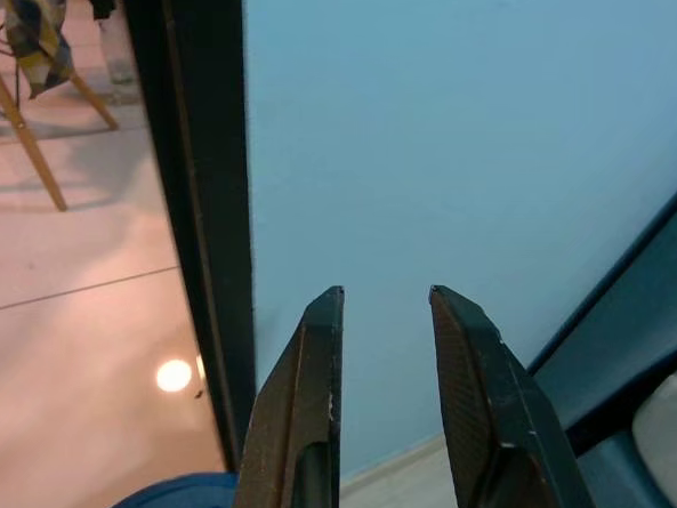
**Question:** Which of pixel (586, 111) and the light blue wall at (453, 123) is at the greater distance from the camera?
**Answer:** Pixel (586, 111).

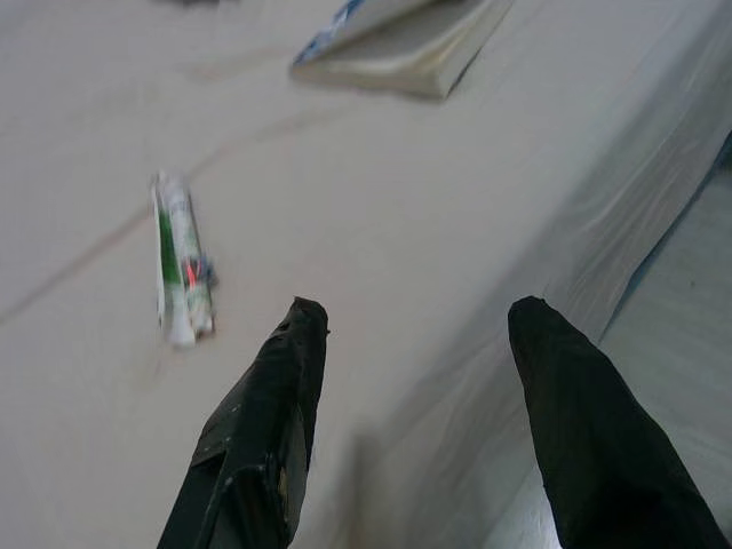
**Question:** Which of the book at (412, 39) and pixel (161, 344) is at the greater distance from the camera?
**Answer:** The book at (412, 39).

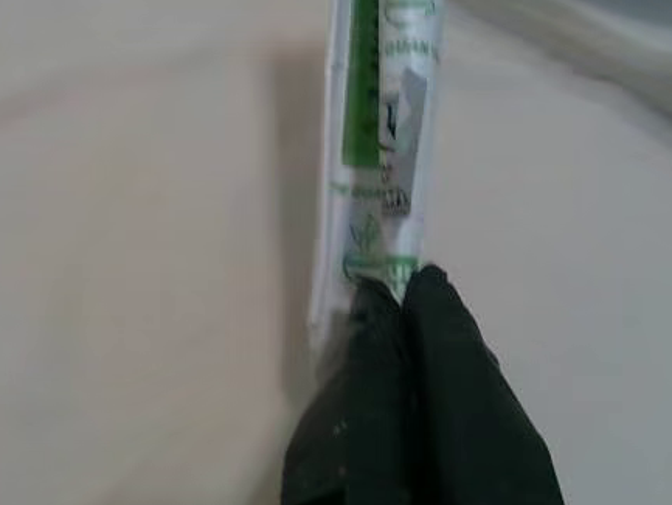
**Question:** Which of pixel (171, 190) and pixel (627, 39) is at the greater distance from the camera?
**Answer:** Pixel (627, 39).

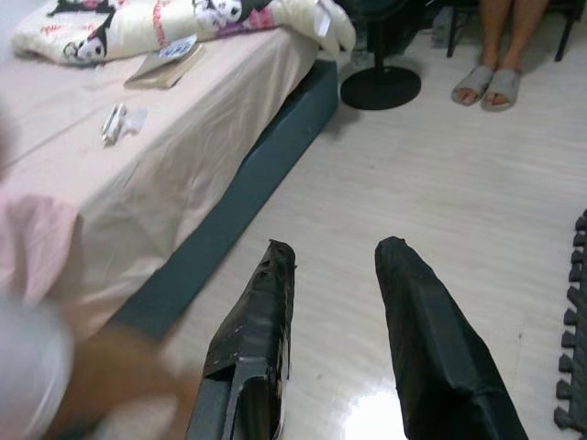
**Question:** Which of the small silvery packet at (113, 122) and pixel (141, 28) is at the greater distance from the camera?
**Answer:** Pixel (141, 28).

